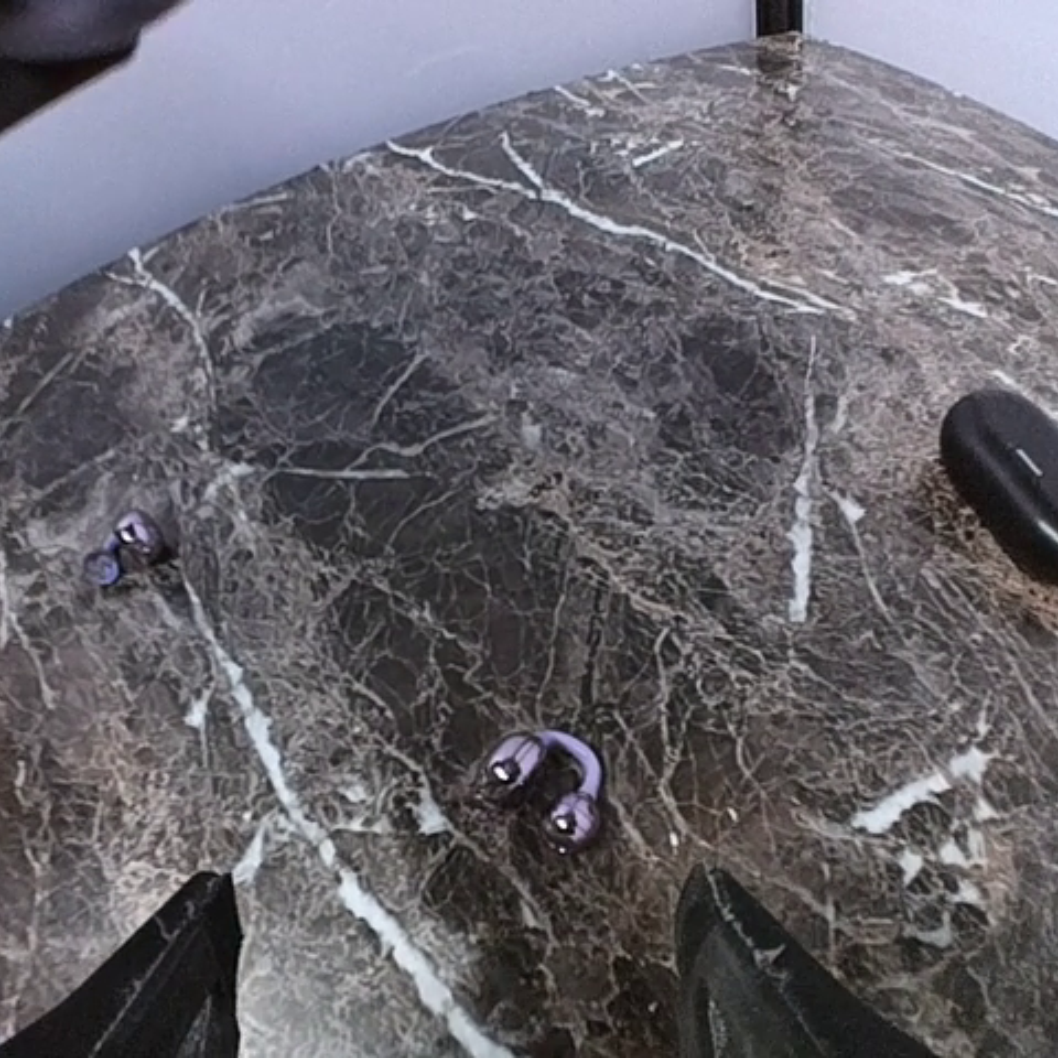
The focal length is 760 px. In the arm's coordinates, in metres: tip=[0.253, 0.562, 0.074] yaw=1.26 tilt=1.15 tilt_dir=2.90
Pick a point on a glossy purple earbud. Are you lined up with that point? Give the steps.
Glossy purple earbud: at (571, 825)
Spot straight below the gripper: (506, 965)
Gap right in the image ≈ 0.015 m
Gap up in the image ≈ 0.028 m
Image right, in the arm's axes = (cos(yaw), sin(yaw)) = (cos(1.26), sin(1.26)) = (0.306, 0.952)
Image up, in the arm's axes = (-sin(yaw), cos(yaw)) = (-0.952, 0.306)
Move = gap right × image right + gap up × image up = 0.015 × (0.306, 0.952) + 0.028 × (-0.952, 0.306) = (-0.022, 0.023) m
Goal = tip + move = (0.253, 0.562) + (-0.022, 0.023) = (0.231, 0.585) m
Distance to move = √((-0.022)² + 0.023²) = 0.032 m
Lined up (within 0.02 m)? 0.032 ≥ 0.02, so no
